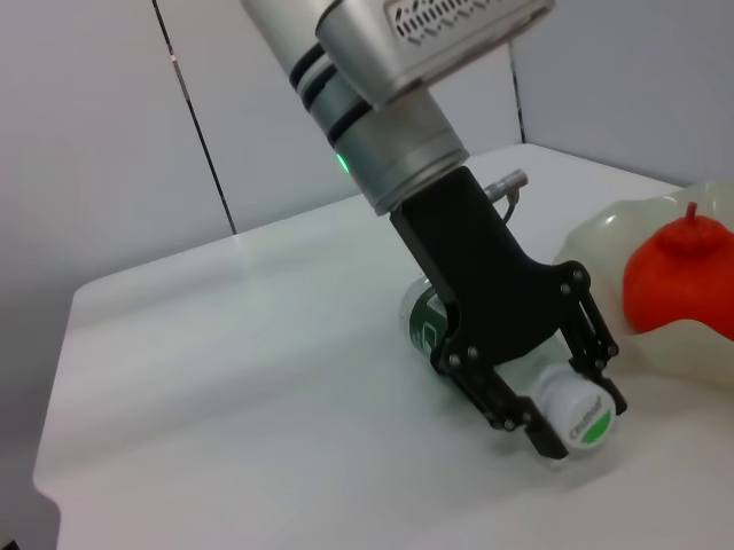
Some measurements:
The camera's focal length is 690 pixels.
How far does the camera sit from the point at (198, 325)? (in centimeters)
65.4 centimetres
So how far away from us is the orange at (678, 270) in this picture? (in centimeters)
42.7 centimetres
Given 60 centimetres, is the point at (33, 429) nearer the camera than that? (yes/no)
No
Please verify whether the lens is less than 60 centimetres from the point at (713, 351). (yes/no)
Yes
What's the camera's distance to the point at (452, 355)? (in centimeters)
33.9 centimetres
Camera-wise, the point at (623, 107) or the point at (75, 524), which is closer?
The point at (75, 524)
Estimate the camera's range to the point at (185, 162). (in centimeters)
84.6 centimetres
